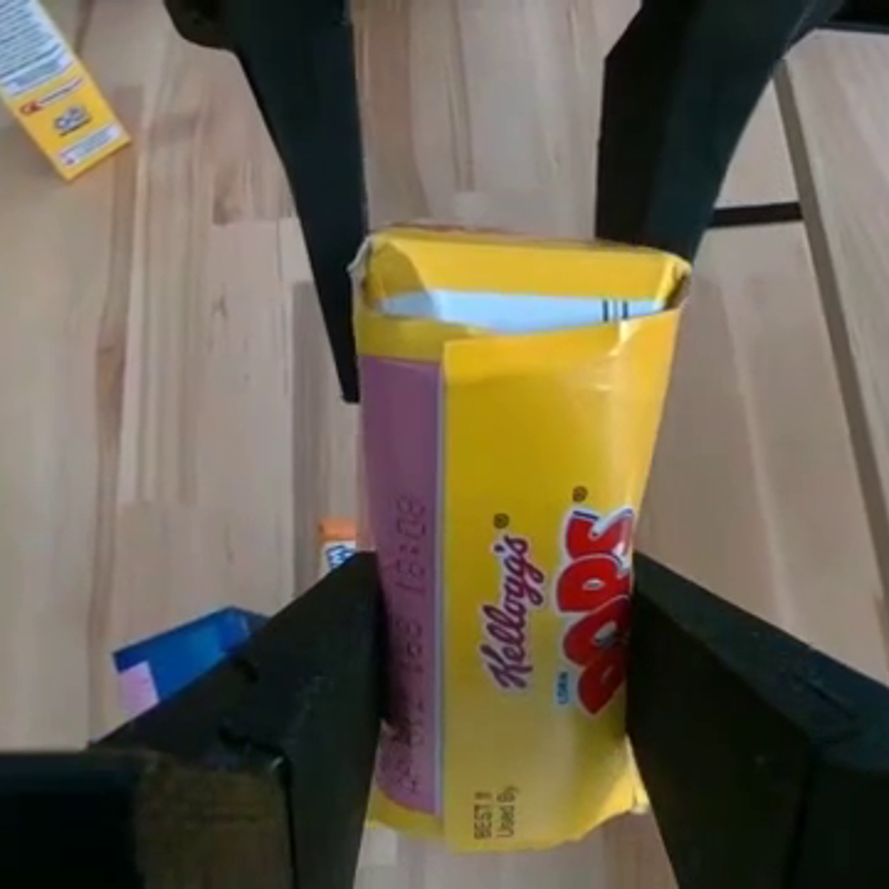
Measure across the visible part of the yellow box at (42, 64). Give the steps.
Actual size ~ 3.9 cm
Edge pixels: (1, 94), (67, 47)
Size in the image = sqrt((67 - 1)**2 + (94 - 47)**2) = 81 px
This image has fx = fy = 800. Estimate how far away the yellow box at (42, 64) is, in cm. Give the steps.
Depth = focal length * actual size / size in the image = 800 * 3.9 / 81 = 38.5 cm
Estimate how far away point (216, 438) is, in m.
0.402
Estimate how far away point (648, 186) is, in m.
0.117
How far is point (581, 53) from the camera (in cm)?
45.6
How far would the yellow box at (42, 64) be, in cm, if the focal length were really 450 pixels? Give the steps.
Depth = focal length * actual size / size in the image = 450 * 3.9 / 81 = 21.7 cm
